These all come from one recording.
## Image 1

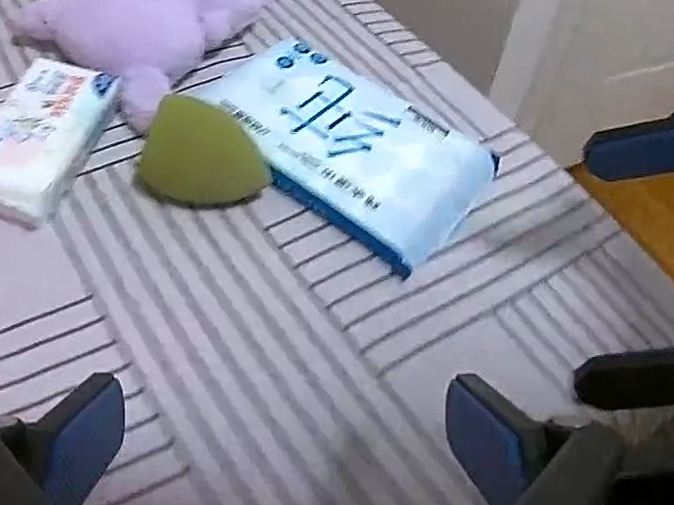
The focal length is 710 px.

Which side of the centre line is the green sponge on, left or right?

left

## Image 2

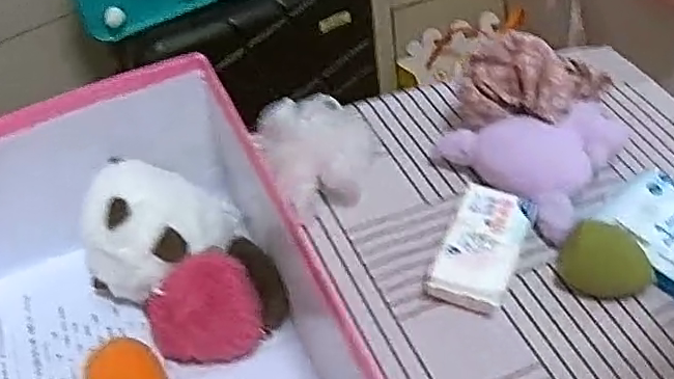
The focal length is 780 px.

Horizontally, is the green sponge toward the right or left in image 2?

right

